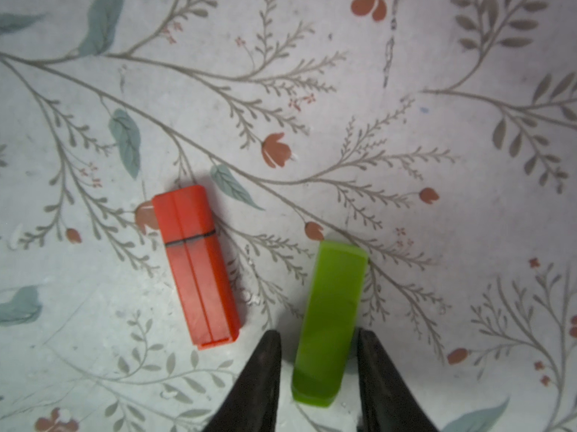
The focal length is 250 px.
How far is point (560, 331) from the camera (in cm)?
9.9
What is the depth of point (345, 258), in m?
0.088
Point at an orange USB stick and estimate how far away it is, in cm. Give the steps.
Pixel: (184, 214)
Edges: (177, 190), (220, 344)
Span in the image = sqrt((220 - 177)^2 + (344 - 190)^2) = 160 px
Real span: about 5.5 cm
Depth = focal length * real span / span in the image = 250 * 5.5 / 160 = 8.6 cm
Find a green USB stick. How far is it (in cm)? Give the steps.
Pixel: (338, 281)
Edges: (311, 404), (346, 244)
Span in the image = sqrt((346 - 311)^2 + (404 - 244)^2) = 164 px
Real span: about 5.8 cm
Depth = focal length * real span / span in the image = 250 * 5.8 / 164 = 8.8 cm
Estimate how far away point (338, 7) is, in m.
0.088
